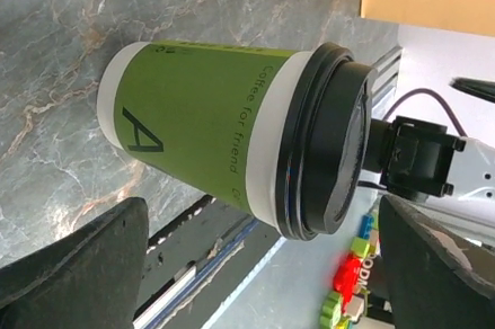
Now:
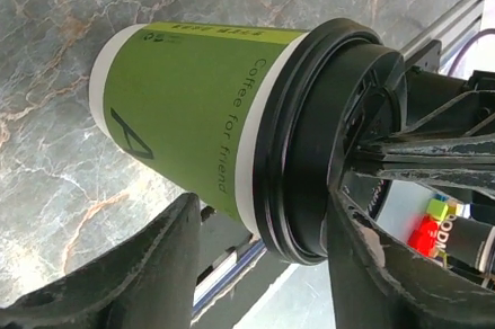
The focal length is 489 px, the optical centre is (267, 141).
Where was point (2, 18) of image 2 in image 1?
[42, 22]
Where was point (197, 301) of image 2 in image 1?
[161, 310]
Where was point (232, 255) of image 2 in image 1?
[192, 268]
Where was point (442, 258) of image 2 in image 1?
[363, 295]
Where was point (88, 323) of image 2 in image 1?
on the gripper
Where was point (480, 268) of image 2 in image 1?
hidden
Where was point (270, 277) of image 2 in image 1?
[221, 295]
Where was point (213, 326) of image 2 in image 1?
out of view
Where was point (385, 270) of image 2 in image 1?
on the gripper
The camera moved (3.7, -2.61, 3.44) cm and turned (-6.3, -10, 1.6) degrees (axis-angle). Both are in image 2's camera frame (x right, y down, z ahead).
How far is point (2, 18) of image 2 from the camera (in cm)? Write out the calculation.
Match in image 1: (42, 22)
Lens distortion: small
Corrected for the turn = (42, 22) rotated by (6.3, 10, -1.6) degrees = (130, -22)
Disparity in x = 130 - 2 = 128 px
Pixels from centre = 130 - 267 = -137 px
Depth = (focal length * move right - pixels from centre * move ahead) / disparity = (489 * 3.7 - (-137) * 3.44) / 128 = (1809.3 - (-471.28)) / 128 = 2280.58 / 128 = 17.8 cm
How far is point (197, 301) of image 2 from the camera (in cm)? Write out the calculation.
Match in image 1: (161, 310)
Lens distortion: small
Corrected for the turn = (161, 310) rotated by (6.3, 10, -1.6) degrees = (254, 250)
Disparity in x = 254 - 197 = 57 px
Pixels from centre = 254 - 267 = -13 px
Depth = (focal length * move right - pixels from centre * move ahead) / disparity = (489 * 3.7 - (-13) * 3.44) / 57 = (1809.3 - (-44.72)) / 57 = 1854.02 / 57 = 32.5 cm
